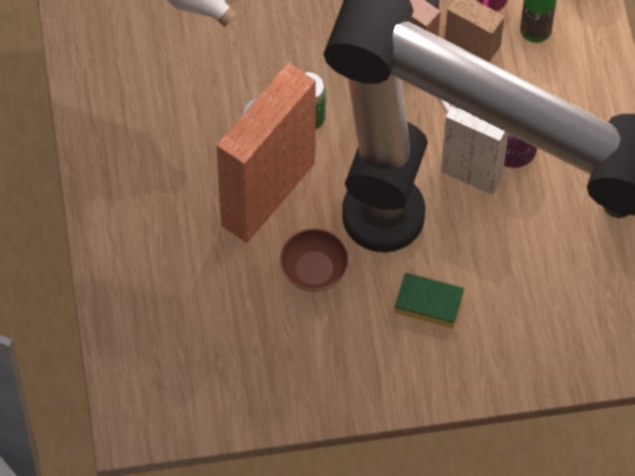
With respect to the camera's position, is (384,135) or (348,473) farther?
(348,473)

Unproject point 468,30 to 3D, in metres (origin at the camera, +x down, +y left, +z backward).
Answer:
(-0.354, -0.257, -4.860)

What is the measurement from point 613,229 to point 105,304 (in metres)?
0.855

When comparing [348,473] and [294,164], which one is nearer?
[294,164]

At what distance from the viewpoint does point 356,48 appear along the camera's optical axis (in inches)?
165.46

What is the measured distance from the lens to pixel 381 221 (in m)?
4.706

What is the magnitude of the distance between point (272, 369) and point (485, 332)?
356 millimetres

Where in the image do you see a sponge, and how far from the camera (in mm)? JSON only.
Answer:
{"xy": [429, 299], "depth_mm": 4680}

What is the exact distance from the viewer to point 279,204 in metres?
4.783

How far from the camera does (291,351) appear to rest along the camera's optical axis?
4.666 metres

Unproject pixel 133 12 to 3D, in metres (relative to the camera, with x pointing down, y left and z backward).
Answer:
(-0.392, 0.319, -4.956)

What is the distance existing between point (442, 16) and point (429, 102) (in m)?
0.174

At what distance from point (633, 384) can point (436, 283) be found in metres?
0.362

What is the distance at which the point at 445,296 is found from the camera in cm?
468.4

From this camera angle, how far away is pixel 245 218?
467.4 cm

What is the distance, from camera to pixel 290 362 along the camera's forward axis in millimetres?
4657

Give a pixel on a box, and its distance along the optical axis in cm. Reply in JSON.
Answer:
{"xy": [473, 151], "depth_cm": 470.0}

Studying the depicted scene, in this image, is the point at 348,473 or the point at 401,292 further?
the point at 348,473

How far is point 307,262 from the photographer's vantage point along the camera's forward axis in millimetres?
4735
